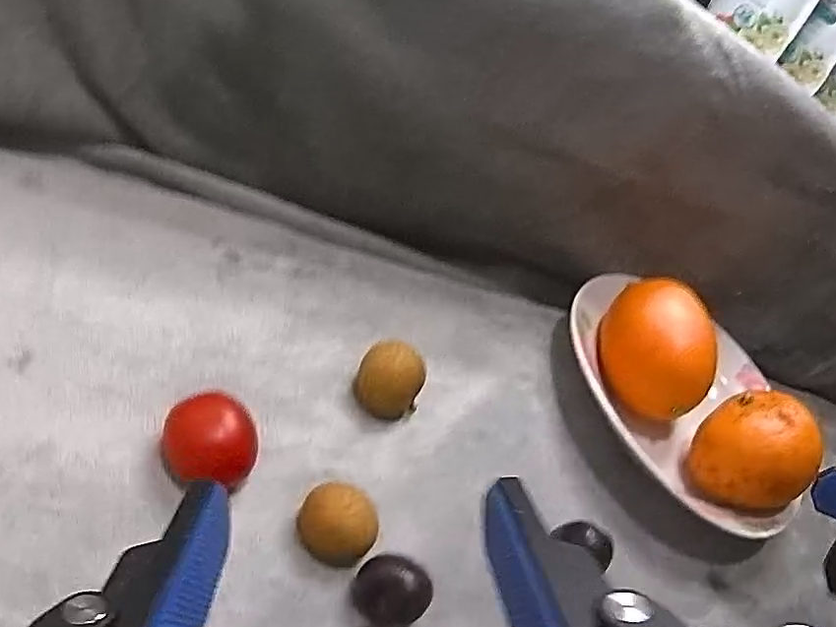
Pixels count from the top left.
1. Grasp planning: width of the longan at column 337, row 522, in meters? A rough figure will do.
0.03
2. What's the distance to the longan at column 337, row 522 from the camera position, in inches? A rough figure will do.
7
